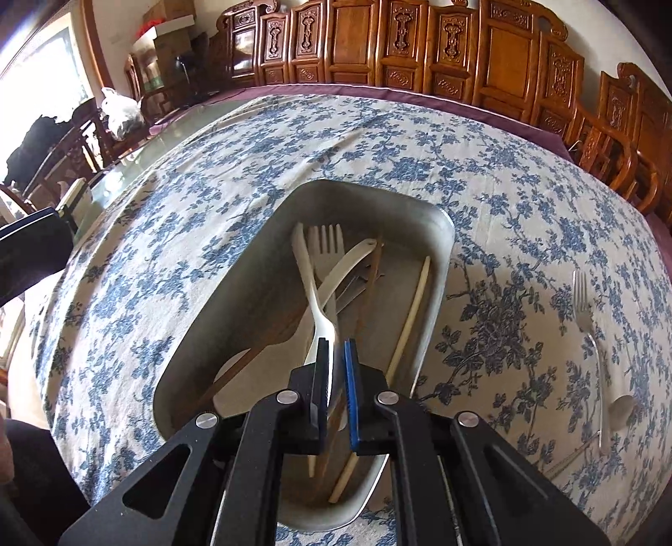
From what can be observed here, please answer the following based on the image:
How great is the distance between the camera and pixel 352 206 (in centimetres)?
20.0

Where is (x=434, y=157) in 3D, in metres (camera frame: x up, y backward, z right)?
(0.171, -0.303, 0.136)

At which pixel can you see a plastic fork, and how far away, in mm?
(327, 241), 199 mm

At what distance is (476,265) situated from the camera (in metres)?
0.201

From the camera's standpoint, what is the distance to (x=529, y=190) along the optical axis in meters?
0.262

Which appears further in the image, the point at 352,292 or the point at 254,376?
the point at 352,292

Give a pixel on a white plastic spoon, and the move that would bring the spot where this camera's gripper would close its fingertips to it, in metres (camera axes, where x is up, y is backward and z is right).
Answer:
(313, 290), offset (0.032, -0.037, -0.015)

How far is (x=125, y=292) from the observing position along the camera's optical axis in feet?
0.716

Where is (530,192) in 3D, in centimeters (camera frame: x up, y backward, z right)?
(12.4, -25.9, 26.6)

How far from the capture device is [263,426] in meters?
0.064

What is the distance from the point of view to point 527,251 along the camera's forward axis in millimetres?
205

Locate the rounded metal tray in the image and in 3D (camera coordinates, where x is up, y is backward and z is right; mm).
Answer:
(436,236), at (35, -178, 75)

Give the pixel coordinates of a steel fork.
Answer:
[586, 319]

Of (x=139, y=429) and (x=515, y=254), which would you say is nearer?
(x=139, y=429)

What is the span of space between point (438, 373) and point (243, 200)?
0.864 ft

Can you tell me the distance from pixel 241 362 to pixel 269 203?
0.181 metres

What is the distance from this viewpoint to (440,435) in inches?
2.58

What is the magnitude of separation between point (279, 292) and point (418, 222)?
0.389ft

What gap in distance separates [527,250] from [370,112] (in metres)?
0.377

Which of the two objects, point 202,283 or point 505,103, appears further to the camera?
point 505,103

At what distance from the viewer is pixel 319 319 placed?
0.491ft
